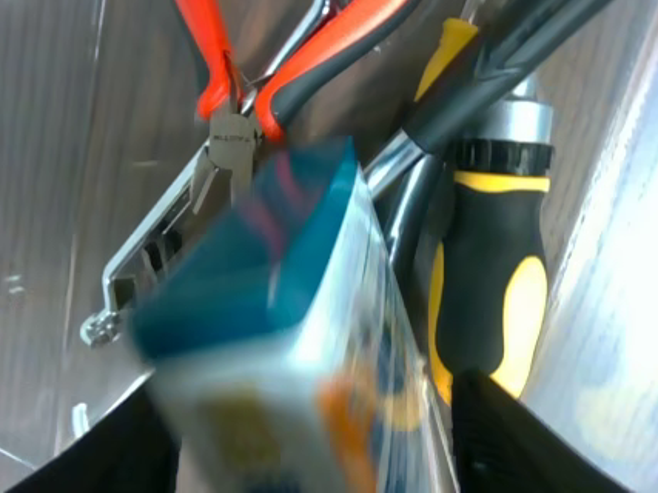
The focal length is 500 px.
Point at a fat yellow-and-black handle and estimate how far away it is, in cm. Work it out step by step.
Location: (489, 287)
Endpoints: (444, 237), (541, 241)
Size in pixels = √((541 - 444)² + (241 - 237)²) = 97 px
True size ≈ 2.2 cm
Distance from the camera = focal length · true size / size in pixels = 500 · 2.2 / 97 = 11.3 cm
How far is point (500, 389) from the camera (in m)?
0.082
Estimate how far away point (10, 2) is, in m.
0.173
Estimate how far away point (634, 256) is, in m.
0.145
